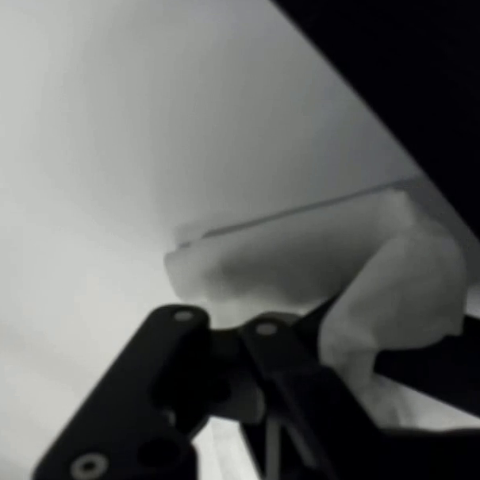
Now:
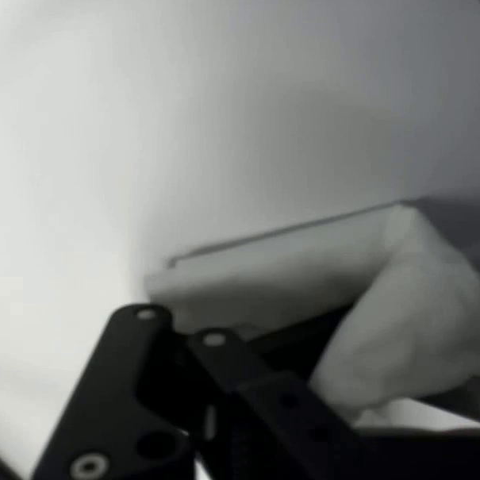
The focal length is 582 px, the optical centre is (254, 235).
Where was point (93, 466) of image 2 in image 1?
on the gripper
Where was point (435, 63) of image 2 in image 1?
out of view
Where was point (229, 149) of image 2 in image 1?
out of view
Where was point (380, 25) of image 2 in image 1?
out of view
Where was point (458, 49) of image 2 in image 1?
out of view
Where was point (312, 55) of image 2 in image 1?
out of view
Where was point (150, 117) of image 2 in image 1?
out of view
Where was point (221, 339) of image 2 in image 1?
on the gripper
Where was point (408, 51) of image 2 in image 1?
out of view
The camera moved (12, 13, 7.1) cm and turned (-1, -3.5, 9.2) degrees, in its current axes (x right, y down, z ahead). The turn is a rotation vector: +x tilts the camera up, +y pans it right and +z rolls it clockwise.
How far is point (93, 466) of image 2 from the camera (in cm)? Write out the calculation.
In image 1: it moves with the camera, so can't triangulate
Estimated depth: about 8.7 cm
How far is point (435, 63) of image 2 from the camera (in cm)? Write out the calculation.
In image 1: out of view, so can't triangulate
Estimated depth: about 12.5 cm
